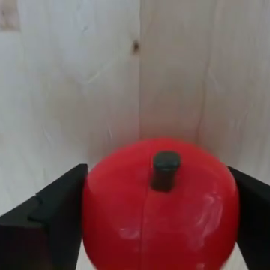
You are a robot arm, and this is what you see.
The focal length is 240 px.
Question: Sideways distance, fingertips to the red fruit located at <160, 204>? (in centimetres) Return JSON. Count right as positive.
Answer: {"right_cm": -0.3}

